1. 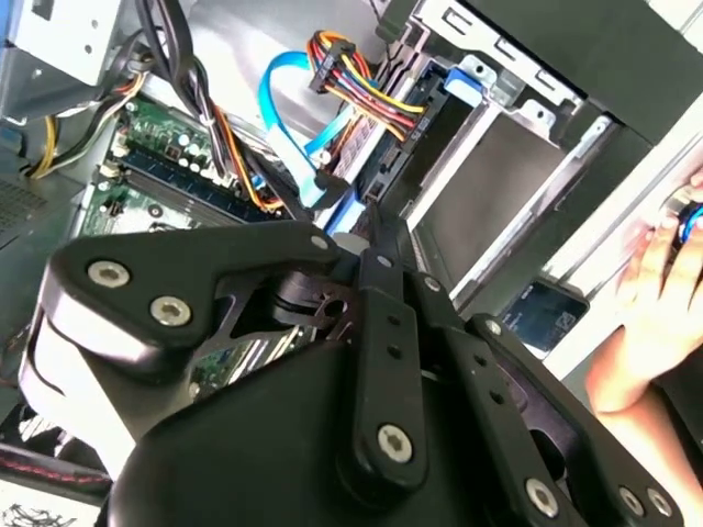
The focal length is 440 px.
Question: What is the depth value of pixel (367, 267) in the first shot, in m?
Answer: Around 0.117 m

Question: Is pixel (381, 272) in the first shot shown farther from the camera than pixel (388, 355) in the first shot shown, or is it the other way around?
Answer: Pixel (381, 272) in the first shot shown

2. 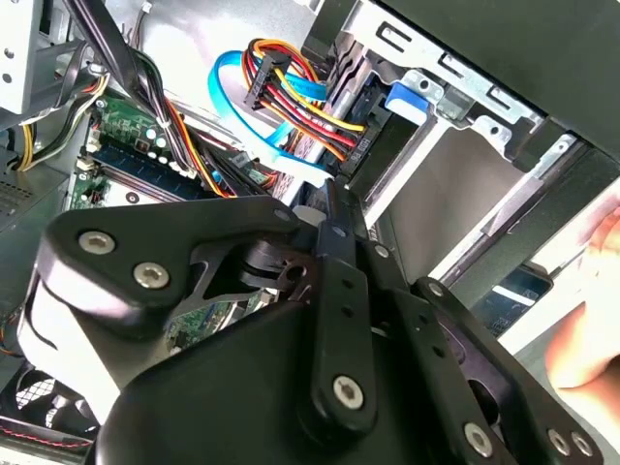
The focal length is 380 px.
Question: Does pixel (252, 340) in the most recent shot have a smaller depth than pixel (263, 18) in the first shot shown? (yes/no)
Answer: Yes

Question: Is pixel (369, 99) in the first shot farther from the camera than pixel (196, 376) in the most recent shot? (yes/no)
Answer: Yes

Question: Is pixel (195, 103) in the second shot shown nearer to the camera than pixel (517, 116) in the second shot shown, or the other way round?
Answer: Pixel (517, 116) in the second shot shown

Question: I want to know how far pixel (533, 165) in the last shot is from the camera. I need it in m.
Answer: Around 0.150 m

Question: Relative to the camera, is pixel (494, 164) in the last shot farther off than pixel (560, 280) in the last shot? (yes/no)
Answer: No

